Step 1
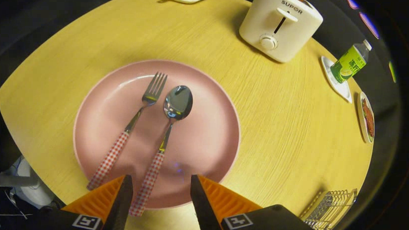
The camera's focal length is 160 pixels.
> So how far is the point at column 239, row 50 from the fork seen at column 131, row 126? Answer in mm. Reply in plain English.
That's roughly 268 millimetres.
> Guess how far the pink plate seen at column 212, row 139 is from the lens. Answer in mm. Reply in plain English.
It's roughly 216 millimetres from the lens.
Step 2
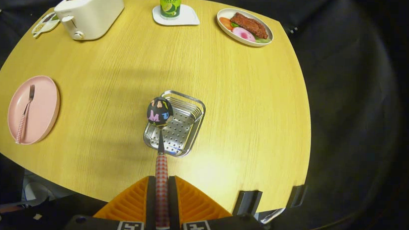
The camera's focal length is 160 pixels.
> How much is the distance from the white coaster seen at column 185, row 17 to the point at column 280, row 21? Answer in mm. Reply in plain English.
Around 650 millimetres.
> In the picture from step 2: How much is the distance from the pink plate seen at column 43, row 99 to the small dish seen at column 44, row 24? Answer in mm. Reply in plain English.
~505 millimetres
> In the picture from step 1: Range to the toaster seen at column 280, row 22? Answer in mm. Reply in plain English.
Roughly 223 millimetres from the viewpoint.
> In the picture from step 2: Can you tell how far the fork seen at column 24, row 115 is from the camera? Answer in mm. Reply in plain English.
It's roughly 236 millimetres from the lens.
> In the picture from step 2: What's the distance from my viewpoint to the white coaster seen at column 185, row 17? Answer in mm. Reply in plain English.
About 445 millimetres from the camera.
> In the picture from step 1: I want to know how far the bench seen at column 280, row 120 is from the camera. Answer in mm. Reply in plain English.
Around 264 millimetres.
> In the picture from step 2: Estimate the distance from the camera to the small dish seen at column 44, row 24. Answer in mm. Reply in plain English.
Depth: 329 millimetres.
